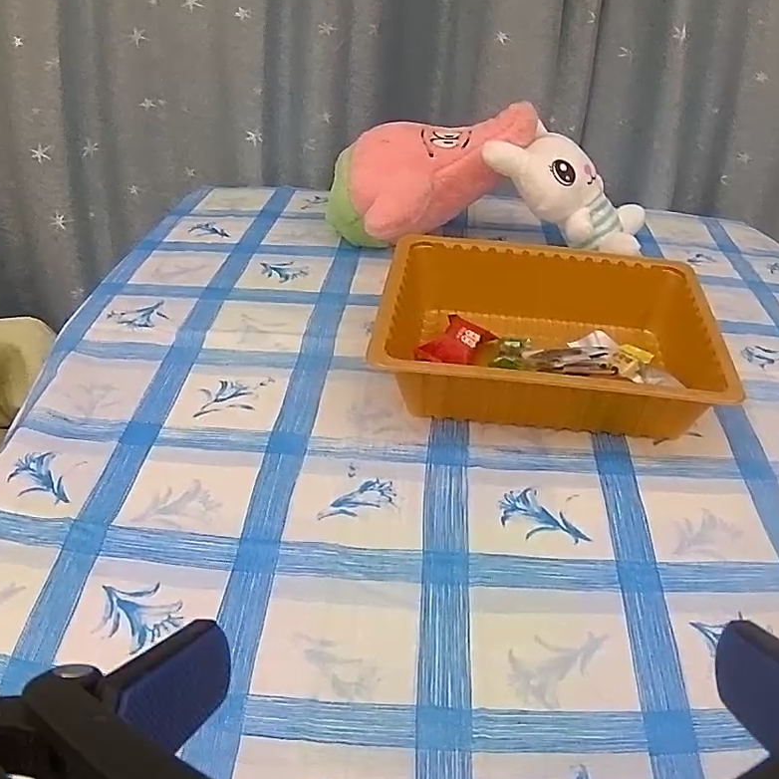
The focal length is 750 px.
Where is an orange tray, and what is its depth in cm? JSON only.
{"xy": [706, 328], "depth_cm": 57.6}
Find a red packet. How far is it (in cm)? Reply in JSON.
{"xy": [459, 335], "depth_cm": 60.3}
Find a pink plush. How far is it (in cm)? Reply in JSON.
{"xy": [424, 179], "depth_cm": 72.8}
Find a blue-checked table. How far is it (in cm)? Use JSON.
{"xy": [453, 574], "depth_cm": 44.1}
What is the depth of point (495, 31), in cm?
81.5
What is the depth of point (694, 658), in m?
0.40
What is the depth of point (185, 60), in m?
0.85
